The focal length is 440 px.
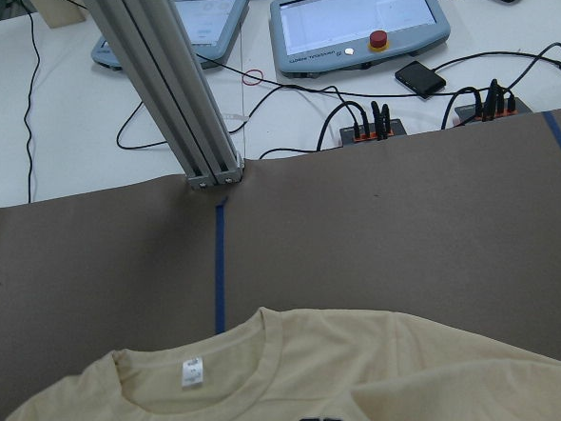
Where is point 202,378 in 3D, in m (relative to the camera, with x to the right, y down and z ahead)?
(-0.075, 0.161, 0.425)

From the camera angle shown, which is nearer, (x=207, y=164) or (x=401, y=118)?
(x=207, y=164)

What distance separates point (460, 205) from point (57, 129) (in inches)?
28.71

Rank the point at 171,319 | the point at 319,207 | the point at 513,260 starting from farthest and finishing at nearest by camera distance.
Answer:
the point at 319,207 > the point at 171,319 > the point at 513,260

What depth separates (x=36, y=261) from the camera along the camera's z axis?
1.777 feet

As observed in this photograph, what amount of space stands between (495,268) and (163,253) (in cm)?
35.7

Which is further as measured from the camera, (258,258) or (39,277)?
(39,277)

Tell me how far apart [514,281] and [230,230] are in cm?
30.0

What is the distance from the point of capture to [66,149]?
2.623 ft

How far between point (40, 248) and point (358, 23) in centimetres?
62.8

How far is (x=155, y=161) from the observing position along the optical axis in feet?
2.431

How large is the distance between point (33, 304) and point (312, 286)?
0.323 metres

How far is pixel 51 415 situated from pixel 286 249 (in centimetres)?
28.5

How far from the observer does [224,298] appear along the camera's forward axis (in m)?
0.467

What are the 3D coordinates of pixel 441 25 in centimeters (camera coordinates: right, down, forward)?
(27.2, -31.3, 73.8)

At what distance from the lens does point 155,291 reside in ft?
1.597

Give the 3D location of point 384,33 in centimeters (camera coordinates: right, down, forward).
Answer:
(17.3, -29.4, 72.7)

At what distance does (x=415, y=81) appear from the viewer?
0.711 metres

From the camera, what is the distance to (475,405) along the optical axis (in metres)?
0.328

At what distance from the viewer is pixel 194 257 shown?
0.501 meters

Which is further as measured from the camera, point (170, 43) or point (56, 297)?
point (56, 297)

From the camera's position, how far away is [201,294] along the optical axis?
0.475 m

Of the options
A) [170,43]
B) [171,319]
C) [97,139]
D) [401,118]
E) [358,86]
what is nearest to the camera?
[170,43]
